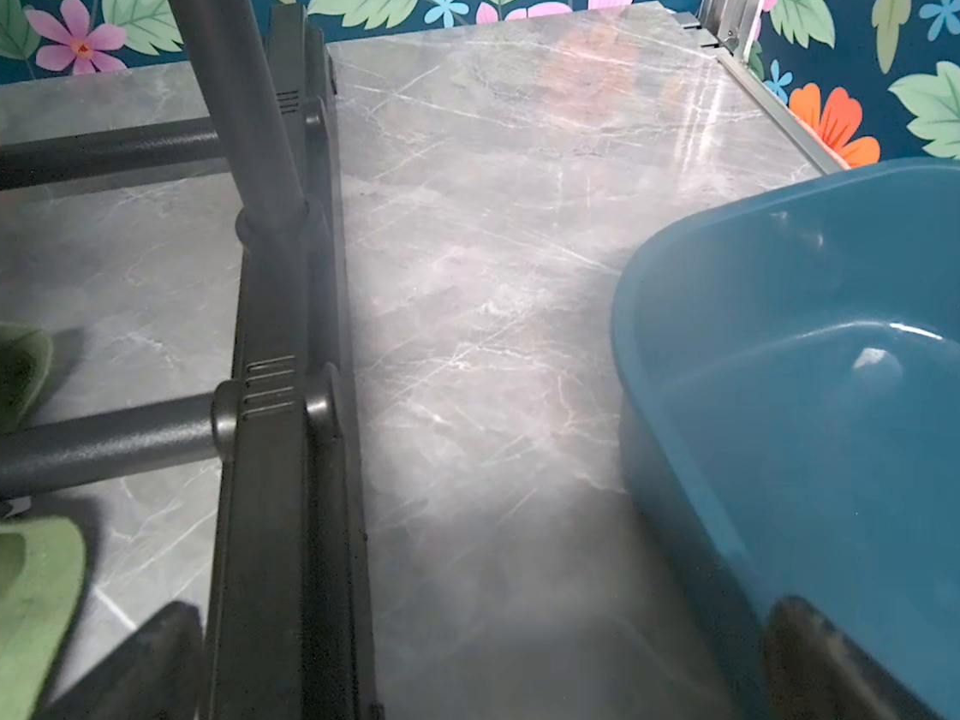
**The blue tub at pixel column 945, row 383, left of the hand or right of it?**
right

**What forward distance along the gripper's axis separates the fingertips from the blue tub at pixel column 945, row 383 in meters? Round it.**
0.11 metres

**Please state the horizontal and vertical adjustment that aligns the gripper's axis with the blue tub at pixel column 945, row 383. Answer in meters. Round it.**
right by 0.17 metres, down by 0.03 metres

